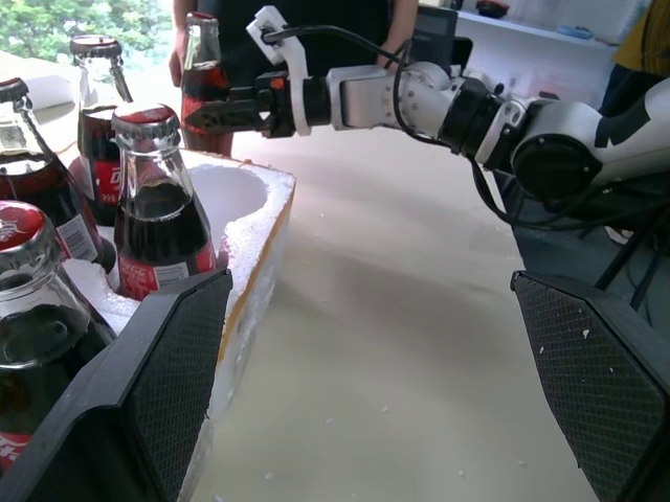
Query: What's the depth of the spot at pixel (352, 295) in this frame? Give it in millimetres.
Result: 349
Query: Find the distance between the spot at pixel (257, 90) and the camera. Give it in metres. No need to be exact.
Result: 0.36
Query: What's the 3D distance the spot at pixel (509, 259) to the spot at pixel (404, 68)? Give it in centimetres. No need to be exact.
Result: 22
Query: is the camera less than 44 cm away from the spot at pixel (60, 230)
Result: Yep.
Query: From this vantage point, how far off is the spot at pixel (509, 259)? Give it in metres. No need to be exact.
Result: 0.43
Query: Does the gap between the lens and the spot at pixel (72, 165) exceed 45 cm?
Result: Nope.
